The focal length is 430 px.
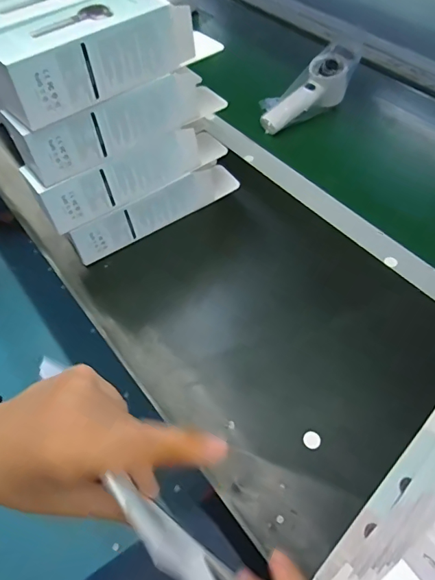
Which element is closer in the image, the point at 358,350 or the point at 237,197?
the point at 358,350

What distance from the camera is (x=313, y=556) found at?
0.34 meters

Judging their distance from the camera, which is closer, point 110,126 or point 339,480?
point 339,480

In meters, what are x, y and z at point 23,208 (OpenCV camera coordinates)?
(-0.257, -0.108, 0.568)

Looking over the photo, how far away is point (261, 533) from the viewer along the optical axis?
1.159 ft

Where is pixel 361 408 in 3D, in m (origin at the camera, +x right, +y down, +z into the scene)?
(0.138, 0.114, 0.411)

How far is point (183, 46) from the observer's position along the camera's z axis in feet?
1.42

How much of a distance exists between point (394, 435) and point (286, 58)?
985 mm

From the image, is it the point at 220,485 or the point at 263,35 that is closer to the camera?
the point at 220,485

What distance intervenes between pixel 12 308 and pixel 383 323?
1.47m

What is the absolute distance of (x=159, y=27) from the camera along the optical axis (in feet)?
1.33

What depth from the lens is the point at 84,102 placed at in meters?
0.40

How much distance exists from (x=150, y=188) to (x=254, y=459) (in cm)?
31.8

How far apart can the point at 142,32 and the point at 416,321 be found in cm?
40.0

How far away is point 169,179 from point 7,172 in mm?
243

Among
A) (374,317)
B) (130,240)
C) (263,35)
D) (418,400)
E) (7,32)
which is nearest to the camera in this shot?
(7,32)

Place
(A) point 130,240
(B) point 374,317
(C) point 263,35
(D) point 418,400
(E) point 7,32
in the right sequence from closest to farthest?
(E) point 7,32 < (D) point 418,400 < (B) point 374,317 < (A) point 130,240 < (C) point 263,35

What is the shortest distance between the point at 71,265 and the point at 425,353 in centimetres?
41.7

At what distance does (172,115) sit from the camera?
47.2cm

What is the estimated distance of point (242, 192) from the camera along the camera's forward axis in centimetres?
58.7

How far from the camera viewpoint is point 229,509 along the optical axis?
365 millimetres

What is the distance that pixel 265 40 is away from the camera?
104.3 cm

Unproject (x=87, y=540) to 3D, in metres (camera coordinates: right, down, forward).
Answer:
(-0.206, 0.396, 0.677)
